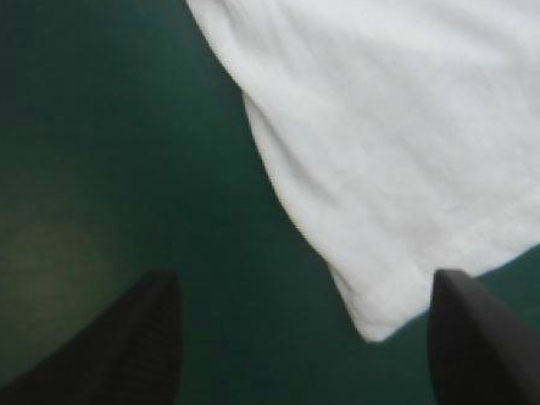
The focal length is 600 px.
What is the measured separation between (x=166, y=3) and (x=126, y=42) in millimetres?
22

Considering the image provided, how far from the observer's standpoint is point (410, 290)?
0.250 meters

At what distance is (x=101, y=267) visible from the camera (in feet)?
0.832

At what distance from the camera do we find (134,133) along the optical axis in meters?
0.244

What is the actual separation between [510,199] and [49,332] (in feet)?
0.643

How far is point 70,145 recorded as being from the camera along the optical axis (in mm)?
245

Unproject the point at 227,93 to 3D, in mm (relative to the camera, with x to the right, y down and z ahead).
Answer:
(-17, -44, 240)

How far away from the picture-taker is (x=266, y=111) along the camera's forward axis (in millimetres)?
239

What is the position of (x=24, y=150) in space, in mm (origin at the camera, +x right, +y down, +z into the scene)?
(-97, -21, 246)

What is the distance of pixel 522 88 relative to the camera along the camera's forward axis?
23.6 centimetres

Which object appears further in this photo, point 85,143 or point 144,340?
point 85,143

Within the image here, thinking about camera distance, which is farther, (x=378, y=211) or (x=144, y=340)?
(x=378, y=211)

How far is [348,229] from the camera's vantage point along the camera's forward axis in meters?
0.247

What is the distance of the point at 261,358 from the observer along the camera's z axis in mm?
258

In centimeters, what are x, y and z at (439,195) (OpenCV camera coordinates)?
(6.9, -0.3, 24.4)

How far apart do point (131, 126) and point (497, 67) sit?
0.149 m

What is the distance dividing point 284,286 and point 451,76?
110 mm

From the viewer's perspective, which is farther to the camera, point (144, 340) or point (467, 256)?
point (467, 256)

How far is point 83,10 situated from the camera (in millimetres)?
237

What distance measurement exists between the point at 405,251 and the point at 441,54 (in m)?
0.082

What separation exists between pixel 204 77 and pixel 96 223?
74 millimetres
